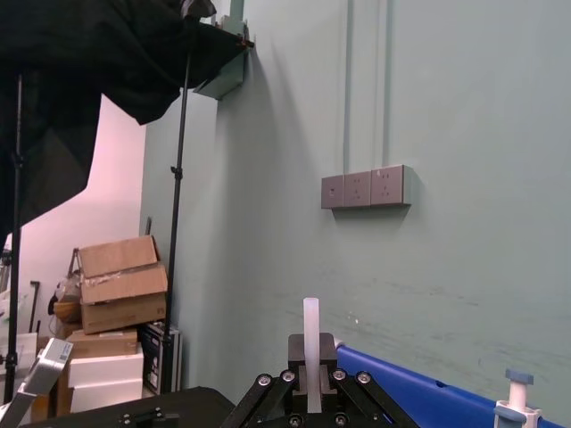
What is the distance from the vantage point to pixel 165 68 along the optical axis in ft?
3.78

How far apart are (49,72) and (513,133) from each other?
129.9cm

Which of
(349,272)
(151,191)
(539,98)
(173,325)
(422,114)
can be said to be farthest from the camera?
(151,191)

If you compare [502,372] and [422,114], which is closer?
[502,372]

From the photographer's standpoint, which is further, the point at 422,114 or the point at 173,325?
the point at 173,325

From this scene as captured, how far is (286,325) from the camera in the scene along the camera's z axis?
112.4cm

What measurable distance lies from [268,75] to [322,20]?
0.30 m

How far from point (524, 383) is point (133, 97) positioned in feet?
4.14

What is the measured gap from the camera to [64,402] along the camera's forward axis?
1.55m

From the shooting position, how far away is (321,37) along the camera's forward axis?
107.2cm

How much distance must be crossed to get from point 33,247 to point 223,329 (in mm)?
1588

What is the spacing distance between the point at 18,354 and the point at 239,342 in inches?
29.55

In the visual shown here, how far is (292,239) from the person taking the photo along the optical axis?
1.13 metres

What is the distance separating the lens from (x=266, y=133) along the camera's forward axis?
1.29 meters

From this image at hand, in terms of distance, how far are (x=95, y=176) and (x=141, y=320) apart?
1181 mm

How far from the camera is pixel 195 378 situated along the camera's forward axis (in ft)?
5.43

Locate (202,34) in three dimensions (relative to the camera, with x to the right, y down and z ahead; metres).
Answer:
(-0.292, -0.623, 1.172)

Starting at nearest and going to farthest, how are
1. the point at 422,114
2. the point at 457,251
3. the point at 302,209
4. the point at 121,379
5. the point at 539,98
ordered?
the point at 539,98 → the point at 457,251 → the point at 422,114 → the point at 302,209 → the point at 121,379

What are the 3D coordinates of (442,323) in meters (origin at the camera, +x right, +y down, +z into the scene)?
(0.313, 0.212, 0.715)

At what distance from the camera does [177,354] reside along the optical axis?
1695 millimetres

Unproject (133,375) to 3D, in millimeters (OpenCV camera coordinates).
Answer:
(-729, 733, 1632)

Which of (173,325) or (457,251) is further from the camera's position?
(173,325)

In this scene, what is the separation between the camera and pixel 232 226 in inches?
57.21
